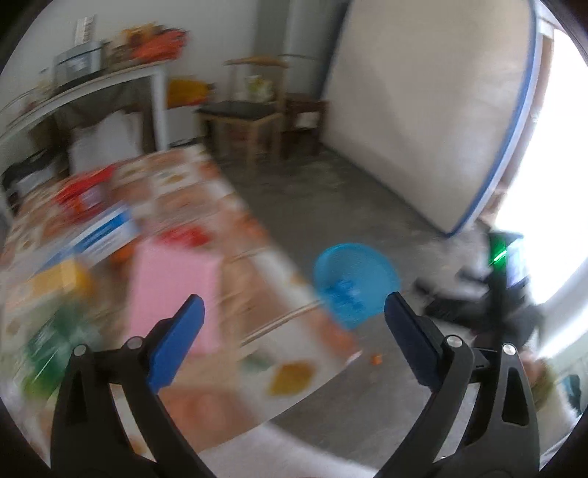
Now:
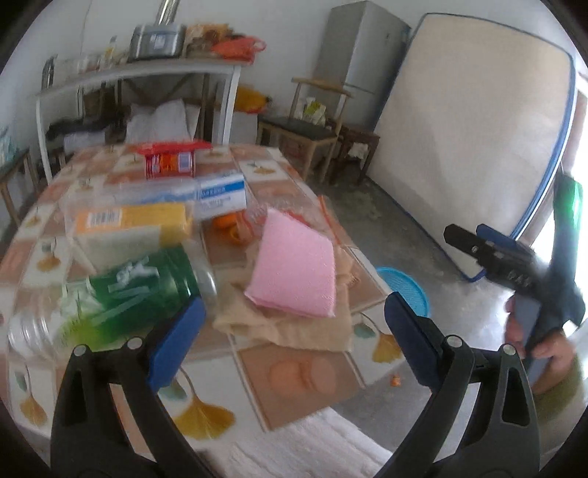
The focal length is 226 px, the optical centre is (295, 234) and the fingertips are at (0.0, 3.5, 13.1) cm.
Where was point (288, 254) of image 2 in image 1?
[154, 292]
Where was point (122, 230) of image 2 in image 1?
[34, 300]
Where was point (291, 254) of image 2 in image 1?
[158, 292]
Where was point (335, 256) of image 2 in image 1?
[221, 277]
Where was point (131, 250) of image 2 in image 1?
[47, 312]
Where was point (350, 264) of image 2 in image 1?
[239, 283]
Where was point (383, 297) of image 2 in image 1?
[289, 314]
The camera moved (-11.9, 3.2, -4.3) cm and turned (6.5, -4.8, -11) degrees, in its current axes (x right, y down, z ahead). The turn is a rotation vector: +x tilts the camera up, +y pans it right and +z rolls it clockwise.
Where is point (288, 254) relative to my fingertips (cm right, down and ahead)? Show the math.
In image 1: (154, 292)
Lens distortion: too large to triangulate
Depth ≈ 21.5 cm
Right of the camera = (x - centre x) × depth / focal length = (288 - 295) × 21.5 / 226 = -0.7 cm
Down from the camera = (y - centre y) × depth / focal length = (254 - 234) × 21.5 / 226 = 1.9 cm
Offset = (right, down, depth) - fingertips = (-0.7, 1.9, 21.5) - (0.0, 3.5, 13.1) = (-0.7, -1.6, 8.4) cm
If I closed now, would that point be between the fingertips? no
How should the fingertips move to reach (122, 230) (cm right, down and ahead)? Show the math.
In image 1: (34, 300)
Lens distortion: too large to triangulate
Depth ≈ 15.7 cm
Right of the camera ≈ -15.3 cm
Down from the camera ≈ -0.4 cm
Offset = (right, down, depth) - fingertips = (-15.3, -0.4, 15.7) - (0.0, 3.5, 13.1) = (-15.3, -3.9, 2.6) cm
If I closed now, would that point be between the fingertips? no
